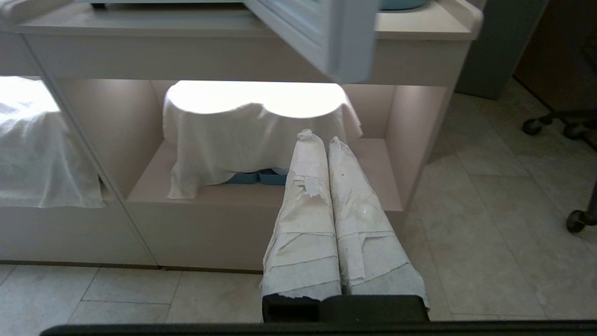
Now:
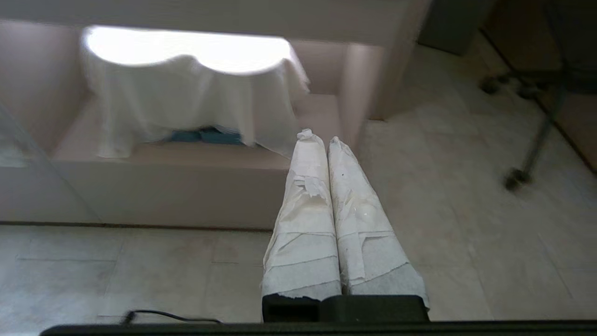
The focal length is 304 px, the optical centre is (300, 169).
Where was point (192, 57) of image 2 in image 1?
[260, 105]
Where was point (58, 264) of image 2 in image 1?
[115, 306]
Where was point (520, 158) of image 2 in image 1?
[579, 199]
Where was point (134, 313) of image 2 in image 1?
out of view
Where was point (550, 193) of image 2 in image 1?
out of view
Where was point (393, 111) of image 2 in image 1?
[434, 155]
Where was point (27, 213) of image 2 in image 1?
[93, 254]
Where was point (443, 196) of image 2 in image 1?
[499, 239]
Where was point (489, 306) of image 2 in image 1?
out of view
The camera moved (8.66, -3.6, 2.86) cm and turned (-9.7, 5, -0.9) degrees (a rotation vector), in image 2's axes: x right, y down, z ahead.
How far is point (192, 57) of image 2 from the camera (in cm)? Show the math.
In image 1: (260, 105)
Lens distortion: small
Without the rotation = (260, 105) rotated by (9.7, -5, 0.9) degrees = (231, 46)
Shift in x = 231 - 192 = 39 px
Pixels from centre = 231 - 300 = -69 px
Depth = (focal length * move right - pixels from centre * move ahead) / shift = (304 * 8.66 - (-69) * 2.86) / 39 = (2632.64 - (-197.34)) / 39 = 2829.98 / 39 = 72.6 cm
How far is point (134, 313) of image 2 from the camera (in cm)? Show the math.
In image 1: out of view, so can't triangulate
Estimated depth ~ 97.1 cm
